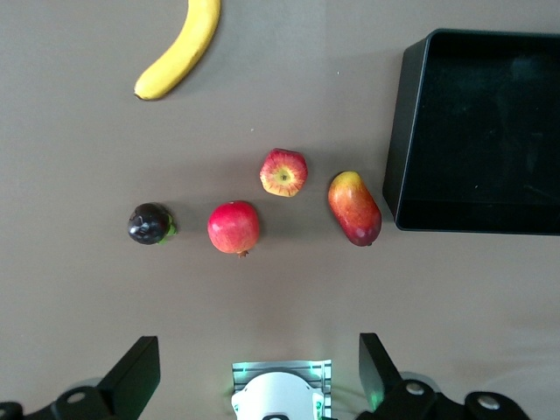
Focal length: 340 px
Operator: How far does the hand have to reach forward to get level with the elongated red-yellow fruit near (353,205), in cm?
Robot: 32.8cm
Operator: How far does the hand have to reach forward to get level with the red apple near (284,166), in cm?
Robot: 30.3cm
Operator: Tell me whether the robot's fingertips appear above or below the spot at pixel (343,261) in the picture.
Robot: below
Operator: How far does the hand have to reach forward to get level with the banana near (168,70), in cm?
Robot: 28.9cm
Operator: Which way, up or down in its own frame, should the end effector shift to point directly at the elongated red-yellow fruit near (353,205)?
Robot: up
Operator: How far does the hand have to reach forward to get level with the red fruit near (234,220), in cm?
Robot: 32.3cm
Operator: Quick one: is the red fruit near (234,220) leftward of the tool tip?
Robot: yep
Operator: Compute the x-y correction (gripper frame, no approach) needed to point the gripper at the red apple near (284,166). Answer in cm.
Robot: 1.3cm right; 9.9cm up
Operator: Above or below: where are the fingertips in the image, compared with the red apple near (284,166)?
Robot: below
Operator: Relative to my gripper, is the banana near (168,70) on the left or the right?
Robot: left
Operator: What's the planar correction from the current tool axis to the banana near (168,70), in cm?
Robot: 13.7cm left; 22.2cm up
